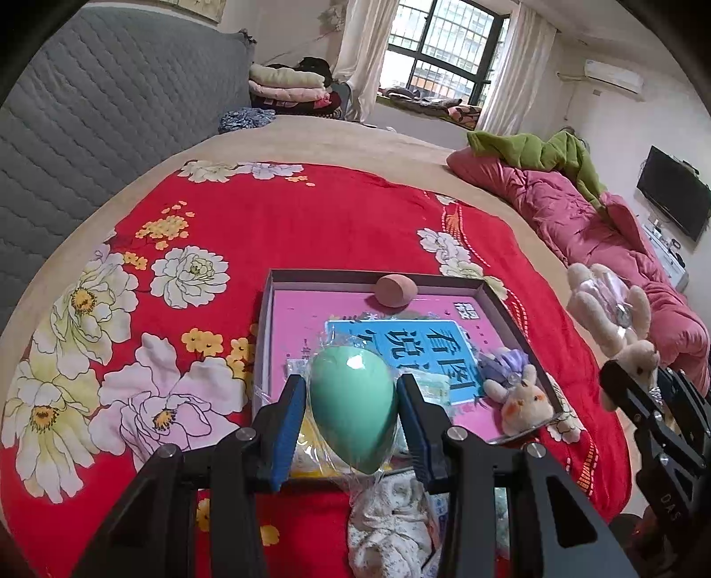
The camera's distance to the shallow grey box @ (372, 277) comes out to 33.1 centimetres.
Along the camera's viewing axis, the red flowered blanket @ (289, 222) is 40.7 centimetres out.
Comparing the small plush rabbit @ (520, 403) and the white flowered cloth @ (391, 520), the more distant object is the small plush rabbit.
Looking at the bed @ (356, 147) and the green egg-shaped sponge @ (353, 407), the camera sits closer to the green egg-shaped sponge.
